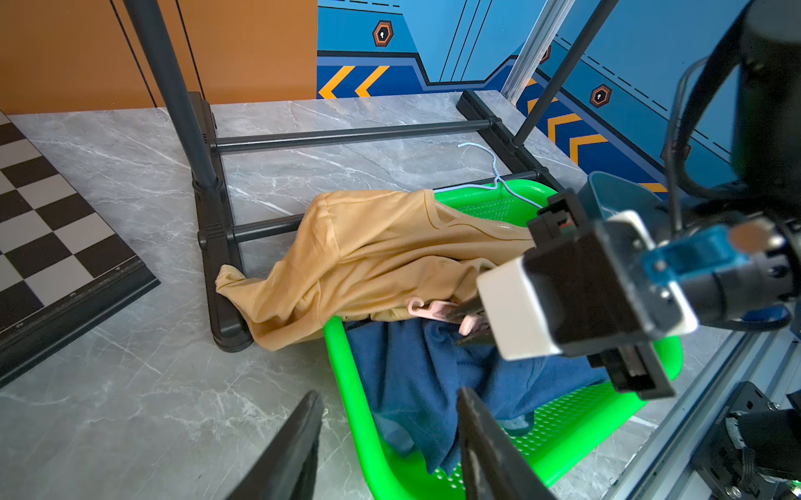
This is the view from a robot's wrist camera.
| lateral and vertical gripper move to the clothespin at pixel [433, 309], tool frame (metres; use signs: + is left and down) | [-0.031, 0.049] |
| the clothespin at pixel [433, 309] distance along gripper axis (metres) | 0.108 |
